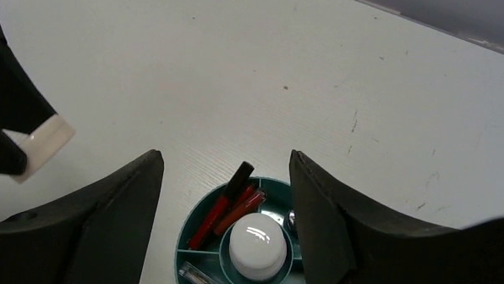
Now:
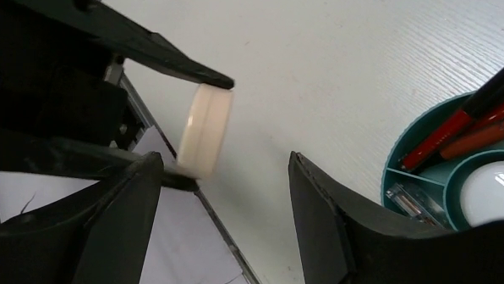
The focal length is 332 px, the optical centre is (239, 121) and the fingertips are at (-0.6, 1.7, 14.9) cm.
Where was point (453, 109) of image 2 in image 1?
[217, 196]
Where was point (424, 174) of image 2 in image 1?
[205, 250]
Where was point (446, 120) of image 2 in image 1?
[214, 205]
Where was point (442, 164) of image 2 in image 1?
[216, 240]
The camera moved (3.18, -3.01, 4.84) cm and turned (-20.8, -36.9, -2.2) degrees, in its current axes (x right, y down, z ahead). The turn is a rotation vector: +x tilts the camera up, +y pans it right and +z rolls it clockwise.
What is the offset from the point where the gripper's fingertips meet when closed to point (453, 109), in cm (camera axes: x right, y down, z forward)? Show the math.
Match in image 1: (217, 196)
Lens distortion: small
With the camera's turn undone = (217, 196) rotated by (20.8, 36.9, 2.2) degrees = (456, 76)
Disparity in y = 76 - 109 = -33 px
Pixels from centre = 76 - 121 = -45 px
Depth = (focal length * move down - pixels from centre * move ahead) / disparity = (332 * (-3.01) - (-45) * 4.84) / (-33) = (-999.32 - (-217.8)) / (-33) = -781.52 / (-33) = 23.7 cm
Right of the camera: about 15.5 cm
Down from the camera: about -0.9 cm
Offset = (right, down, depth) - fingertips = (15.5, -0.9, 23.7) - (-0.6, 1.7, 14.9) = (16.1, -2.6, 8.8) cm
If I closed now, would that point be between the fingertips? no
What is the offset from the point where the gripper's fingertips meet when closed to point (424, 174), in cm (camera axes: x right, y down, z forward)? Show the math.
Match in image 1: (205, 250)
Lens distortion: small
With the camera's turn undone = (205, 250) rotated by (20.8, 36.9, 2.2) degrees = (432, 132)
Disparity in y = 132 - 174 = -42 px
Pixels from centre = 132 - 121 = 11 px
Depth = (focal length * move down - pixels from centre * move ahead) / disparity = (332 * (-3.01) - 11 * 4.84) / (-42) = (-999.32 - 53.24) / (-42) = -1052.56 / (-42) = 25.1 cm
Right of the camera = (x - centre x) * depth / focal length = (424 - 239) * 25.1 / 332 = 14.0 cm
Down from the camera = (y - centre y) * depth / focal length = (174 - 121) * 25.1 / 332 = 4.0 cm
Offset = (right, down, depth) - fingertips = (14.0, 4.0, 25.1) - (-0.6, 1.7, 14.9) = (14.6, 2.3, 10.2) cm
If I closed now, would that point be between the fingertips? no
